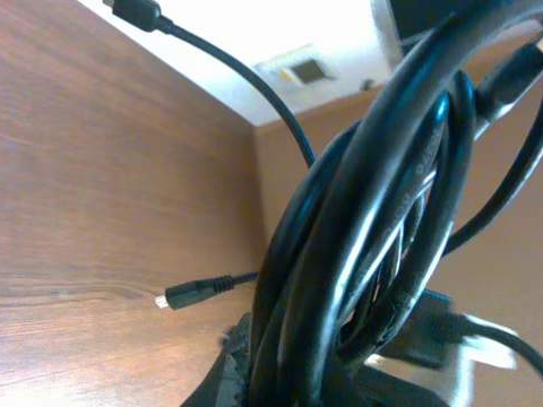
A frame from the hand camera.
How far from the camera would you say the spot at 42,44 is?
46.8 centimeters
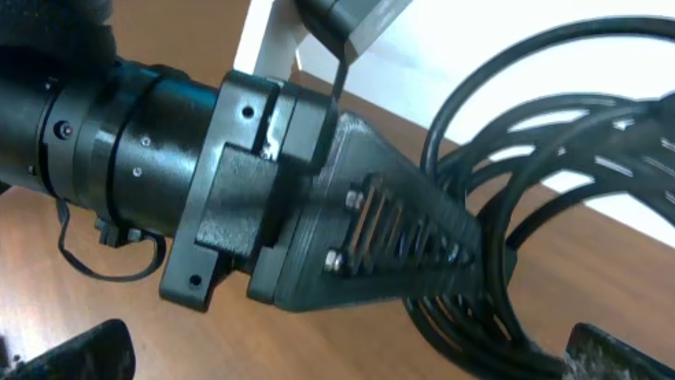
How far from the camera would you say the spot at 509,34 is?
62.9 centimeters
